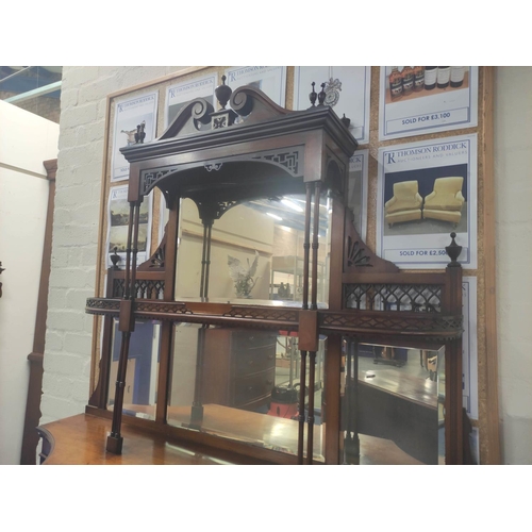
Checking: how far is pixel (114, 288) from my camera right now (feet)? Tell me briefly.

Close to 7.0 ft.

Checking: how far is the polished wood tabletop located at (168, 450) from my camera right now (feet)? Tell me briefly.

Close to 5.9 ft.

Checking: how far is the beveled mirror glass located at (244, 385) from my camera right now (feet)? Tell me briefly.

Close to 5.8 ft.

